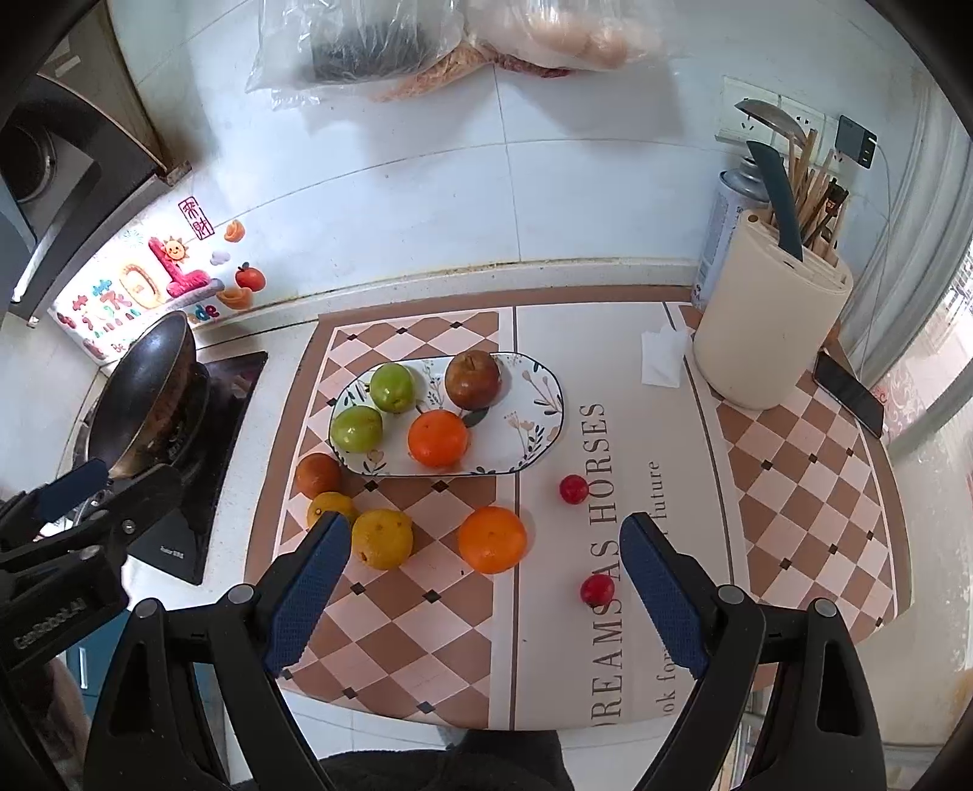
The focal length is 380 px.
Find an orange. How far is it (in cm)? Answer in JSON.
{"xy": [491, 533], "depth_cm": 31.9}
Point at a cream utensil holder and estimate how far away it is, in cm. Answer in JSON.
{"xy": [772, 311], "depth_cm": 27.8}
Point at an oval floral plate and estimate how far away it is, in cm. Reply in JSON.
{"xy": [511, 435], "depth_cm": 41.3}
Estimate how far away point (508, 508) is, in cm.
37.8
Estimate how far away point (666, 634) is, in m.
0.073
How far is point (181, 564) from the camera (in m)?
0.378
